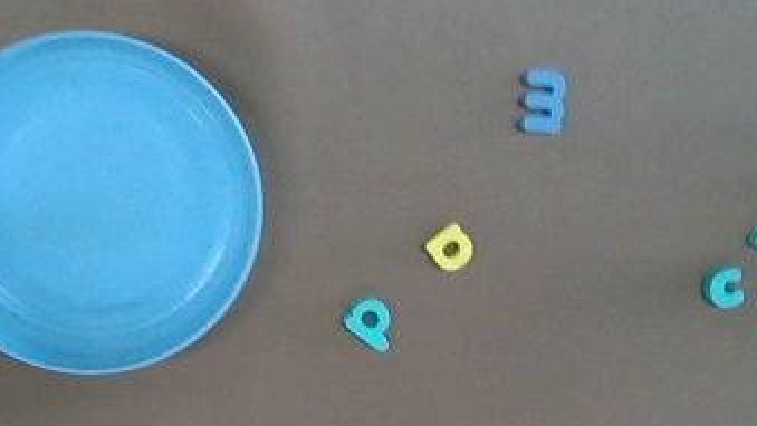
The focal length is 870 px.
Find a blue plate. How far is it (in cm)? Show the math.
Location: (88, 192)
Edge pixels: (87, 32), (87, 373)
Size in the image = 373 - 32 = 341 px
Physical size ≈ 19.8 cm
Distance = focal length * physical size / size in the image = 870 * 19.8 / 341 = 50.5 cm
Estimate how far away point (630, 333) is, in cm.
54.9
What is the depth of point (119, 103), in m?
0.501
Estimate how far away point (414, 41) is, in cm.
51.0
